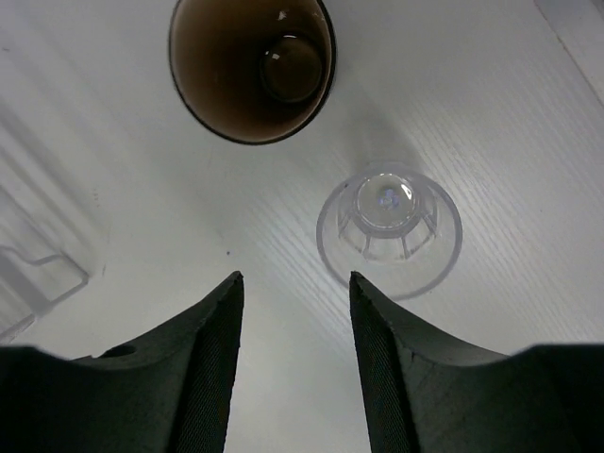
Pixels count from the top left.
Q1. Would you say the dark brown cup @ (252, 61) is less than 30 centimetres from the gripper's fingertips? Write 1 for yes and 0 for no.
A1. 1

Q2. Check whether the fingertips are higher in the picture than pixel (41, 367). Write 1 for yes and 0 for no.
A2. 1

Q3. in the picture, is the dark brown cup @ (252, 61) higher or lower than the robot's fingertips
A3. higher

